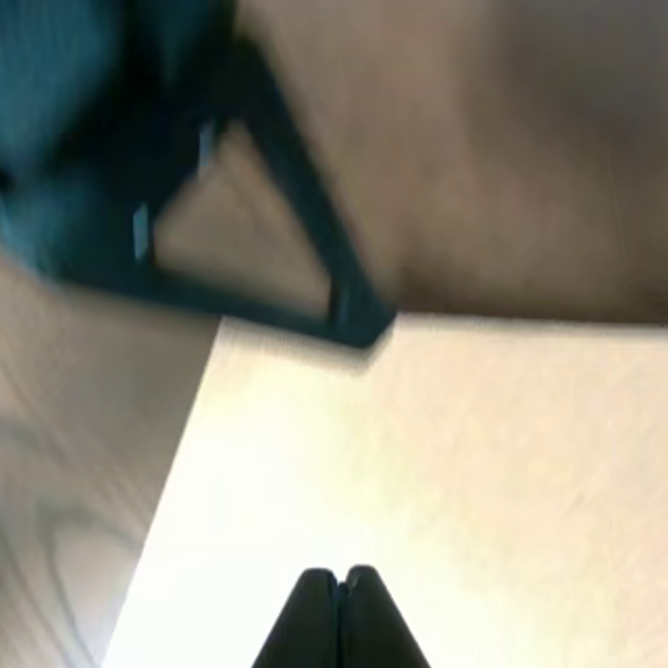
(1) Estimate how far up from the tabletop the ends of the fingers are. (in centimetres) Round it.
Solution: about 23 cm
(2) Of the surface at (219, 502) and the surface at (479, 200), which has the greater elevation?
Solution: the surface at (219, 502)
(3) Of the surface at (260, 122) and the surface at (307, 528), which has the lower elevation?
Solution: the surface at (307, 528)
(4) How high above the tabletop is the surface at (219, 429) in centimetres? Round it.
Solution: about 11 cm
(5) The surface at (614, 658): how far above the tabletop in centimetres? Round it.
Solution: about 12 cm
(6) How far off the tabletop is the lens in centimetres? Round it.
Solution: about 32 cm
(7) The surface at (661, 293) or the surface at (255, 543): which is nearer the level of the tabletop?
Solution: the surface at (661, 293)
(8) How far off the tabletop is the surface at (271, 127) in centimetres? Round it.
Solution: about 21 cm
